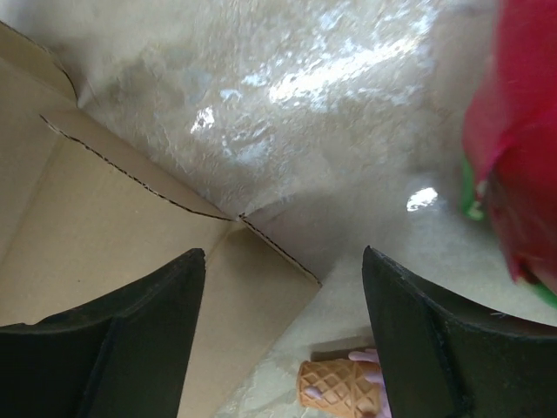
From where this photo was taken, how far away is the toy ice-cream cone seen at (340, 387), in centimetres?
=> Roughly 15.3cm.
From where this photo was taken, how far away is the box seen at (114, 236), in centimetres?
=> Roughly 17.4cm.
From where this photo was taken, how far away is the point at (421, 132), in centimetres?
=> Roughly 14.0cm.
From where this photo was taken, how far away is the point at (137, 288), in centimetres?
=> Roughly 9.6cm.
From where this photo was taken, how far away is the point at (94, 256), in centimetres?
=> Roughly 17.9cm.
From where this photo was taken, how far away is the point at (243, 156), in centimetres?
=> Roughly 15.3cm.
